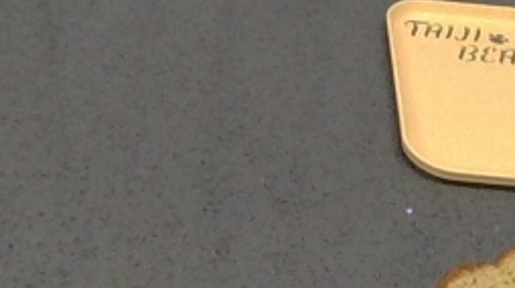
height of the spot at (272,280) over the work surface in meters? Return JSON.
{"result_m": 0.000}
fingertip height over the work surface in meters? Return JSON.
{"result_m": 0.275}
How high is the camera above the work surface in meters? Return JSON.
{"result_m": 0.345}
